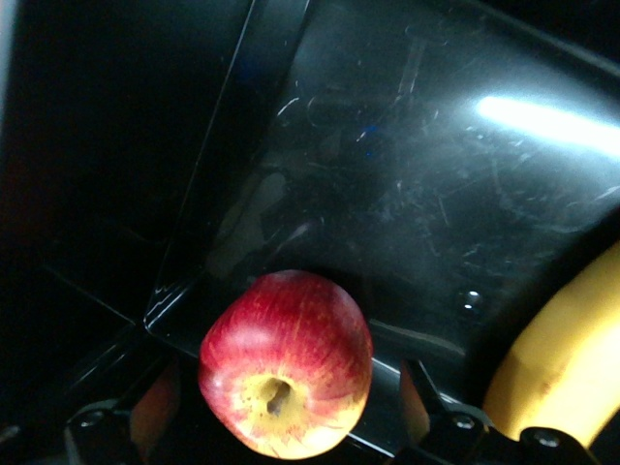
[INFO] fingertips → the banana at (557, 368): 10.9 cm
